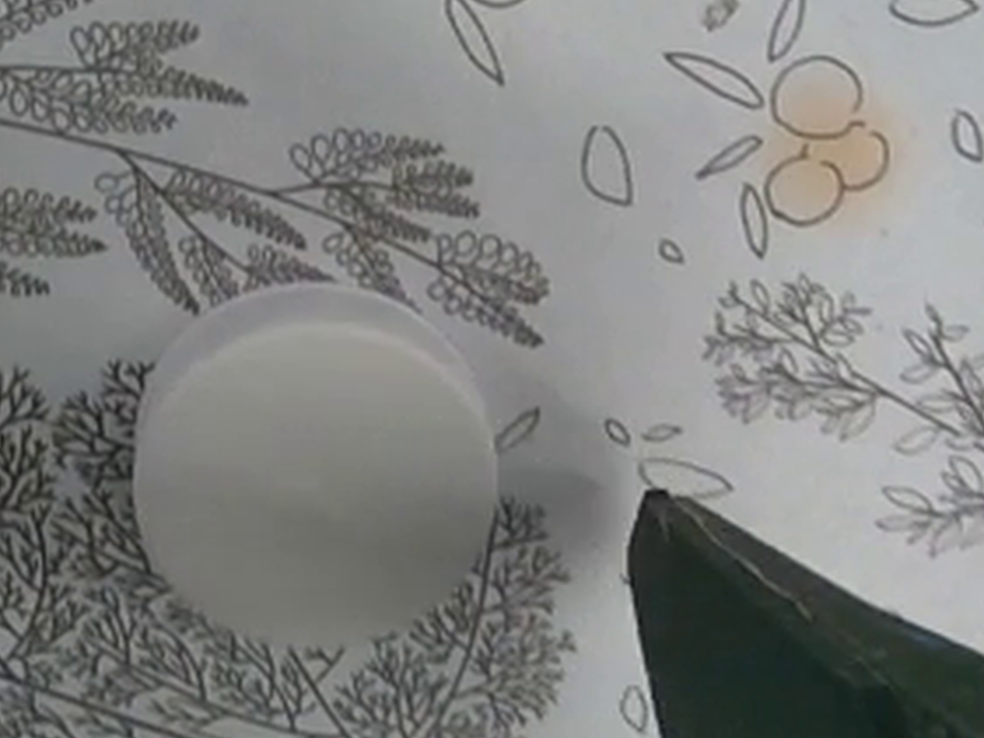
Let's figure out how wide the white bottle cap at (316, 473) is. Give it in inches.
=> 1.5 inches
What's the distance from my viewpoint to the white bottle cap at (316, 473) (inches)?
=> 5.8 inches
